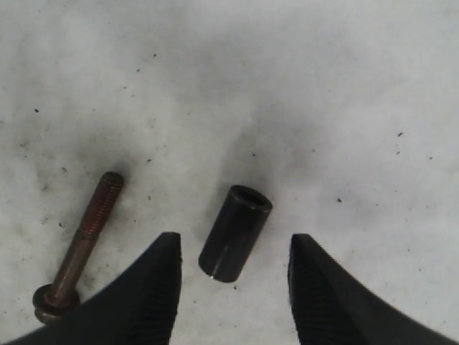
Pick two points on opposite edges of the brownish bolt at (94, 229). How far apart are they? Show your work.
Real size ≈ 7.3 cm
Endpoints: (43, 322), (123, 180)
Size in the image = √((123 - 43)² + (322 - 180)²) = 163 px
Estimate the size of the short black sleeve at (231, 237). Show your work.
Real size ≈ 3.7 cm
Endpoints: (212, 277), (255, 189)
Size in the image = √((255 - 212)² + (277 - 189)²) = 98 px
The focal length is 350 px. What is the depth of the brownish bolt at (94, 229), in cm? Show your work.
Distance = focal length × real size / size in the image = 350 × 7.3 / 163 = 15.7 cm
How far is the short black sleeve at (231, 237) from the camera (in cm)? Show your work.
Distance = focal length × real size / size in the image = 350 × 3.7 / 98 = 13.2 cm
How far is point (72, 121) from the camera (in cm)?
15.3
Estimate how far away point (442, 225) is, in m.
0.130
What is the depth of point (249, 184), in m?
0.142
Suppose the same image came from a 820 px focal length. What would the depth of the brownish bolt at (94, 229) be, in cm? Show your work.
Distance = focal length × real size / size in the image = 820 × 7.3 / 163 = 36.7 cm
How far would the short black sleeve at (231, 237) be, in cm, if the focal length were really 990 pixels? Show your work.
Distance = focal length × real size / size in the image = 990 × 3.7 / 98 = 37.4 cm
